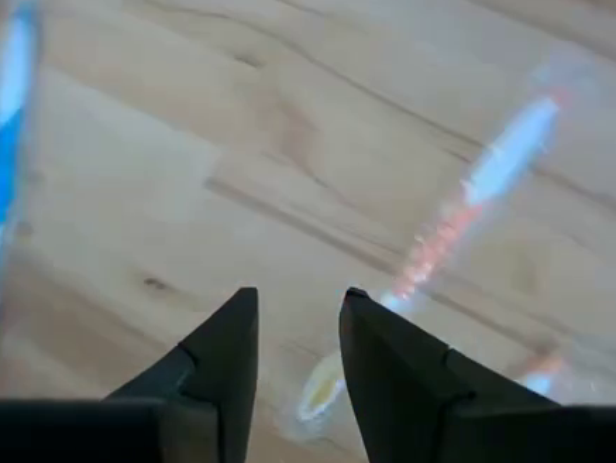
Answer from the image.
**Question:** Find the depth of pixel x=140, y=75.
**Answer:** 224 mm

**Question:** Pixel x=564, y=280: how much farther than pixel x=224, y=422?
**Answer:** 148 mm

**Question:** From where this photo was taken, how far away is the orange toothbrush at x=464, y=206?
**Answer:** 213 mm

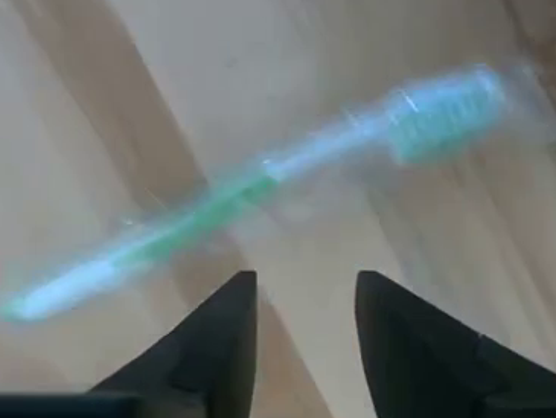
**Question:** Find the depth of the green toothbrush at x=253, y=202.
**Answer:** 159 mm

**Question:** Pixel x=540, y=304: how much farther than pixel x=462, y=356?
**Answer:** 85 mm

**Question:** From where this photo was taken, how far away is pixel x=346, y=246?
**Answer:** 158 mm

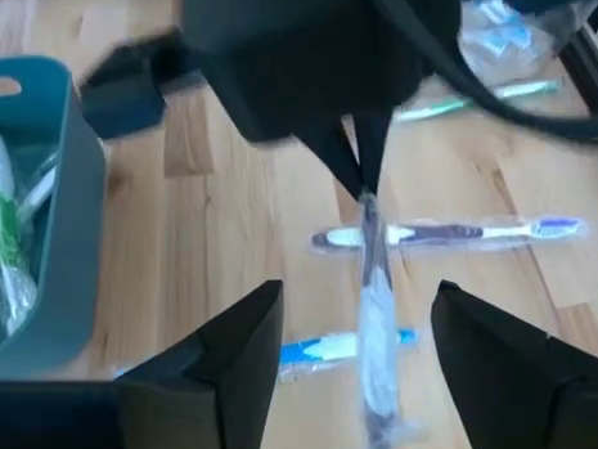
**Question:** Find the depth of pixel x=318, y=284.
**Answer:** 285 mm

**Question:** Pixel x=279, y=79: how much farther than pixel x=197, y=351?
**Answer:** 23 mm

**Question:** From where this photo was taken, how far away is pixel x=138, y=124?
**Answer:** 153 mm

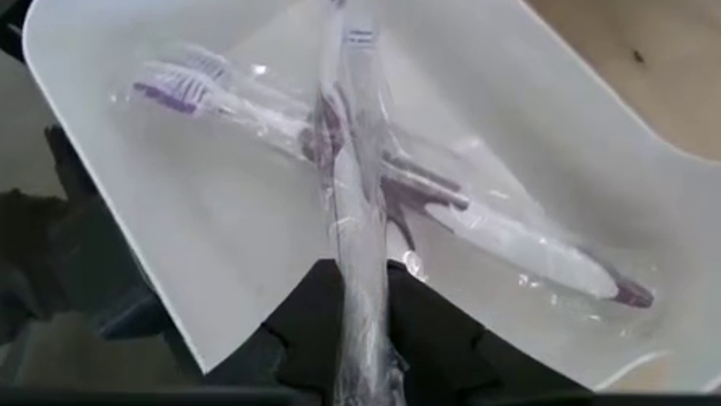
**Question:** Find the depth of the white tray at x=697, y=248.
**Answer:** 157 mm

**Question:** Pixel x=506, y=311: how much farther than pixel x=501, y=376?
**Answer:** 121 mm

**Question:** From where this photo was taken, how far away is pixel x=12, y=97?
**Answer:** 1089 mm

